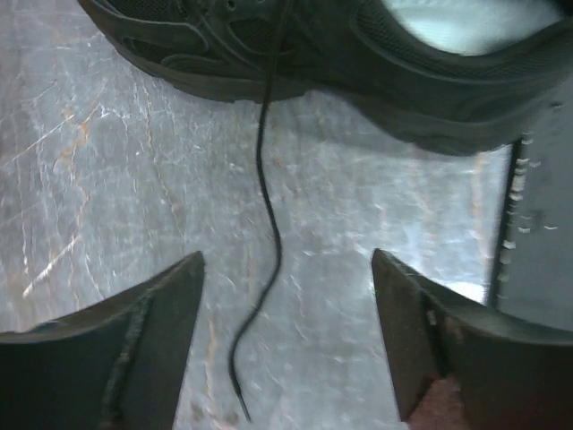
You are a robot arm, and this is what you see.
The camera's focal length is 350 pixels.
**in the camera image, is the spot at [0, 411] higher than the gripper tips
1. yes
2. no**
2. no

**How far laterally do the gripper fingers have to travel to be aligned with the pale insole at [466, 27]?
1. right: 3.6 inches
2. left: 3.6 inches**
1. right: 3.6 inches

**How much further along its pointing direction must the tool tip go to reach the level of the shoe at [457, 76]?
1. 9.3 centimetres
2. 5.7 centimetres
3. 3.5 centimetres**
2. 5.7 centimetres

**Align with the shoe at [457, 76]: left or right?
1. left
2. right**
2. right

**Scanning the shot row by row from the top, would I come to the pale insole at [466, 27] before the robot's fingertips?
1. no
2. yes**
2. yes

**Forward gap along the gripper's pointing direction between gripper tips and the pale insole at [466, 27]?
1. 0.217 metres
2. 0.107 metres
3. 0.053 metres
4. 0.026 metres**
2. 0.107 metres

